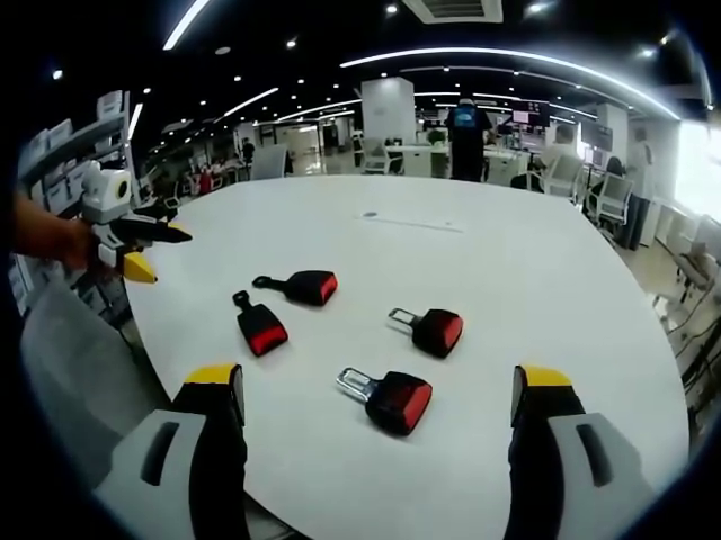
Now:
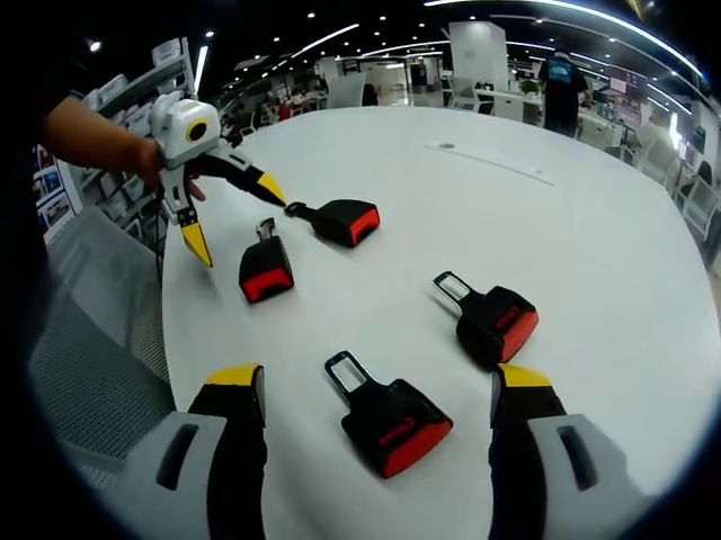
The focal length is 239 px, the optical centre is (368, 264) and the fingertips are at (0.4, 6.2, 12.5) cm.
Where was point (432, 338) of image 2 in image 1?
[398, 349]
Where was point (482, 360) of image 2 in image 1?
[435, 351]
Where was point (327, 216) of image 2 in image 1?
[297, 284]
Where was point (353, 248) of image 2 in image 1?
[322, 306]
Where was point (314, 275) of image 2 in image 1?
[298, 328]
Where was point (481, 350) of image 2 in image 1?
[432, 346]
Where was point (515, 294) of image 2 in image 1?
[443, 310]
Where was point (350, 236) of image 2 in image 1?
[321, 297]
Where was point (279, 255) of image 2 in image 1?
[271, 317]
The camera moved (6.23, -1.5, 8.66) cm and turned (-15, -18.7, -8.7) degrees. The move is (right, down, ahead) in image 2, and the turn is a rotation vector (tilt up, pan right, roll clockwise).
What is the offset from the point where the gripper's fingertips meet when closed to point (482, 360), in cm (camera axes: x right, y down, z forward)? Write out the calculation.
Same point in image 1: (435, 351)
Lens distortion: large, but it has little effect on this depth
Corrected for the turn = (435, 351) rotated by (15, 18.7, 8.7) degrees = (512, 308)
Disparity in y = 308 − 360 = -52 px
Pixels from centre = 308 − 264 = 44 px
Depth = (focal length × move down − pixels from centre × move ahead) / disparity = (239 × (-1.5) − 44 × 8.66) / (-52) = (-358.5 − 381.04) / (-52) = -739.54 / (-52) = 14.2 cm
Right of the camera ≈ 7.9 cm
Down from the camera ≈ 6.7 cm
From the fingertips = (right, down, depth) − fingertips = (7.9, 6.7, 14.2) − (0.4, 6.2, 12.5) = (7.5, 0.5, 1.7) cm
Between the fingers? no
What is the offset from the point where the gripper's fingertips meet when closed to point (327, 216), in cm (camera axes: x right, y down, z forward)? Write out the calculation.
Same point in image 1: (297, 284)
Lens distortion: small
Corrected for the turn = (297, 284) rotated by (15, 18.7, 8.7) degrees = (379, 216)
Disparity in x = 379 − 327 = 52 px
Pixels from centre = 379 − 368 = 11 px
Depth = (focal length × move right − pixels from centre × move ahead) / disparity = (239 × 6.23 − 11 × 8.66) / 52 = (1488.97 − 95.26) / 52 = 1393.71 / 52 = 26.8 cm
Right of the camera ≈ -4.7 cm
Down from the camera ≈ -5.5 cm
From the fingertips = (right, down, depth) − fingertips = (-4.7, -5.5, 26.8) − (0.4, 6.2, 12.5) = (-5.1, -11.7, 14.3) cm
Between the fingers? no
